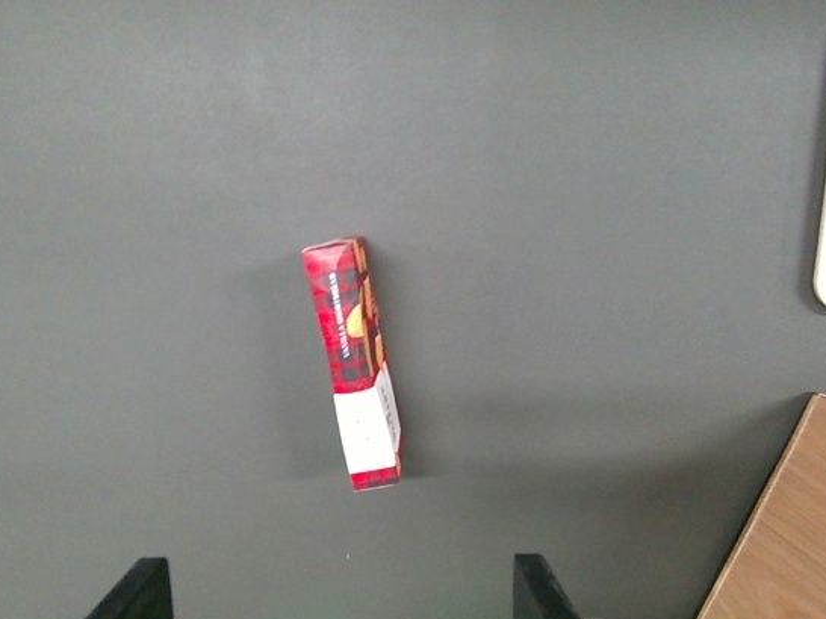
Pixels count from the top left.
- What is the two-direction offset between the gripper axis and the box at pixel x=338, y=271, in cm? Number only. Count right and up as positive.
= (-2.0, 7.9)
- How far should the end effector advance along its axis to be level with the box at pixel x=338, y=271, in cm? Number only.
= 31.7
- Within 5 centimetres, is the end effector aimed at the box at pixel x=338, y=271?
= no
